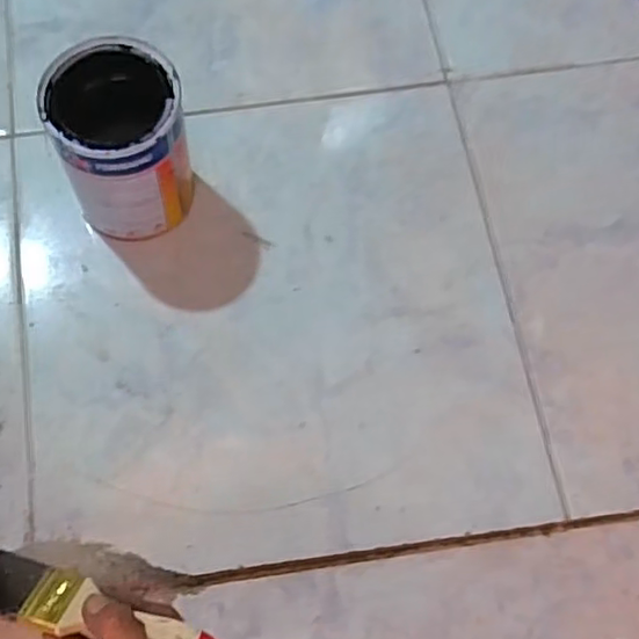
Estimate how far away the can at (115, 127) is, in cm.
56.5
